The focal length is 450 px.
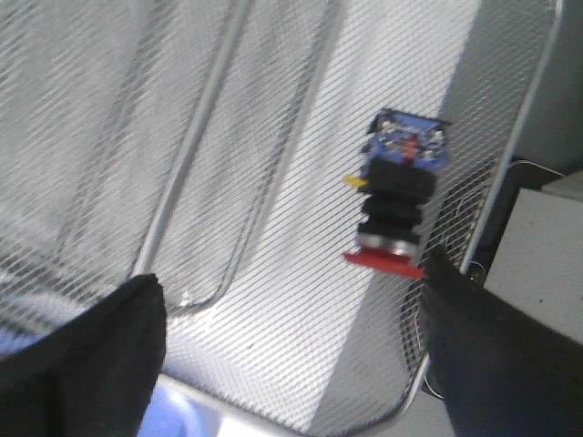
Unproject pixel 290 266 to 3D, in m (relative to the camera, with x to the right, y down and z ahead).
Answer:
(-0.002, 0.050, 0.326)

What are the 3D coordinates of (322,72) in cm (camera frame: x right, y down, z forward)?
(2.2, -9.0, 31.9)

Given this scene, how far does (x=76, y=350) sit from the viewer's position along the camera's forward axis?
0.074 metres

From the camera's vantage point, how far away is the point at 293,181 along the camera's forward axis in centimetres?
31.9

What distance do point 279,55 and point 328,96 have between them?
0.149 ft

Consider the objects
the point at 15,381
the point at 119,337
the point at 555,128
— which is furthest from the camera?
the point at 555,128

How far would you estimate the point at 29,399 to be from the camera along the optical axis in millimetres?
62

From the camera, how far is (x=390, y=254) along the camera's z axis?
0.198 m

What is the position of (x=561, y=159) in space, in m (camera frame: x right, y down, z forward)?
(0.562, -0.080, 0.940)

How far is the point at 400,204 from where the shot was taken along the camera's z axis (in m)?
0.204

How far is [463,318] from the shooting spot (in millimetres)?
89

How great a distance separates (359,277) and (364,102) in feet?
0.406

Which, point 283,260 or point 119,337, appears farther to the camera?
point 283,260

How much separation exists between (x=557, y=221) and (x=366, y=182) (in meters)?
0.692

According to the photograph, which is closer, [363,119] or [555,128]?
[363,119]

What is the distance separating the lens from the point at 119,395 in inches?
3.43

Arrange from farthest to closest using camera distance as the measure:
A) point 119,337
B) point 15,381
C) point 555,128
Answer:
point 555,128, point 119,337, point 15,381

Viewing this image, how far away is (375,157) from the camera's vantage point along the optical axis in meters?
0.203

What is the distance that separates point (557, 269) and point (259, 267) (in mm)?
591

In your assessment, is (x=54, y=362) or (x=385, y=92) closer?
(x=54, y=362)

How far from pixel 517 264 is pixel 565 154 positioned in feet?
1.002

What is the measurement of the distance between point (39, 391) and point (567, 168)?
106.9 centimetres

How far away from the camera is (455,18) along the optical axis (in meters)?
0.314
